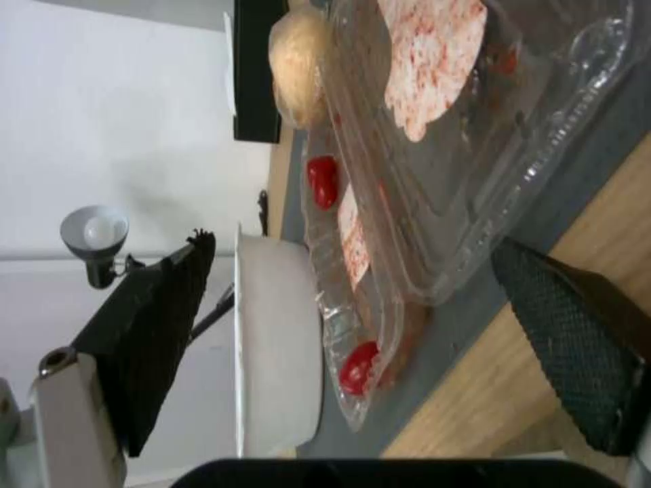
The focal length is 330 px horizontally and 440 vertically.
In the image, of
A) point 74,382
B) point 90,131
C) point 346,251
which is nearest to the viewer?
point 74,382

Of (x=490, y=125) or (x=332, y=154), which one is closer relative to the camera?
(x=490, y=125)

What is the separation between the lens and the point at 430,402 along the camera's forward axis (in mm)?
186

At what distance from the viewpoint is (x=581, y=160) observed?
0.106 m

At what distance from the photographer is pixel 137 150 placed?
815 millimetres

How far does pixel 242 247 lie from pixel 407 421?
0.786ft

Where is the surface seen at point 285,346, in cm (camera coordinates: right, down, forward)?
(-4.4, 8.2, 34.3)

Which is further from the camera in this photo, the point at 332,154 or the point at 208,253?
the point at 332,154

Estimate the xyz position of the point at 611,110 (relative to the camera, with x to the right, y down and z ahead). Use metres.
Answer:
(0.083, -0.028, 0.096)

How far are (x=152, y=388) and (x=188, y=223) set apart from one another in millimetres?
977

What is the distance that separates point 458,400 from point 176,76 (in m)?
0.773

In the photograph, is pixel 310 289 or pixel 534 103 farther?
pixel 310 289

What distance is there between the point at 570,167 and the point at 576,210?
0.011 metres

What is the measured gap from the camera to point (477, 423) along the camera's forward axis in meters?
0.151

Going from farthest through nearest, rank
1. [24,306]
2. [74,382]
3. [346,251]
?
1. [24,306]
2. [346,251]
3. [74,382]

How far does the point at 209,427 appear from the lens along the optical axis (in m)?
1.059

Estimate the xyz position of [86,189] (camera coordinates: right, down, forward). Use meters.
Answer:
(-0.623, -0.099, 0.847)

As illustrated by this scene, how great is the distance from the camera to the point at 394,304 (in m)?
0.170

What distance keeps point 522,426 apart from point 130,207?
1004mm

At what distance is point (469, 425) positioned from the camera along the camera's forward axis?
0.513 feet

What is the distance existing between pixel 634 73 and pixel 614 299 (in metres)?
0.048

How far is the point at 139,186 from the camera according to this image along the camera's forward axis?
2.875 feet

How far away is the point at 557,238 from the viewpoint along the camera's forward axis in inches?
4.48
